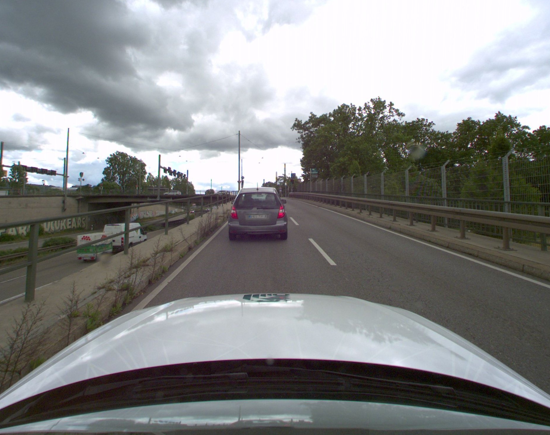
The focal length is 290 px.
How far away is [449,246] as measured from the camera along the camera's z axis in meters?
7.49

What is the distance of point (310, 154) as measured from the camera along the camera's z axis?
117ft

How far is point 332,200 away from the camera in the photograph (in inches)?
963

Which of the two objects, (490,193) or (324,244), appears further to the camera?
(490,193)

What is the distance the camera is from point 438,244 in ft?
25.5

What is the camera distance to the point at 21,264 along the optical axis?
2168cm

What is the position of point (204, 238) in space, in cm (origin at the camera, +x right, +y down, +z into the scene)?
(-210, 61, 862)

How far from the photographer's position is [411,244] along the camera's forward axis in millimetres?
7868

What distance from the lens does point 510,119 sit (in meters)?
55.4

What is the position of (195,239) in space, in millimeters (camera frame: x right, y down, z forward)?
(-2201, 573, 7895)

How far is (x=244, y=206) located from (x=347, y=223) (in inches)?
227

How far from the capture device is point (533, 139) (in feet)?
162

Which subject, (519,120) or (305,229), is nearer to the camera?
(305,229)

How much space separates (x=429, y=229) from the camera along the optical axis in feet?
30.9

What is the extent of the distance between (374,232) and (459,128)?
68.7m

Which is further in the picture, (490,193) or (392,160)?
(392,160)

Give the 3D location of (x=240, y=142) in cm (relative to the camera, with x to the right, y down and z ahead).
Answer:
(-623, -1330, 5026)

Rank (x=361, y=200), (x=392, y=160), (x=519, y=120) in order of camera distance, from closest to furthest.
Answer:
(x=361, y=200), (x=392, y=160), (x=519, y=120)

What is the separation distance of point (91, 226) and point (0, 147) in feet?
82.7

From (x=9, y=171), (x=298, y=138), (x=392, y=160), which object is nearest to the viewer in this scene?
(x=392, y=160)

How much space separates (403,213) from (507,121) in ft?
195

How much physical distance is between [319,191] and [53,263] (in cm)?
2383

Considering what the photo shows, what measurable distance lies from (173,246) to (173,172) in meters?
61.3
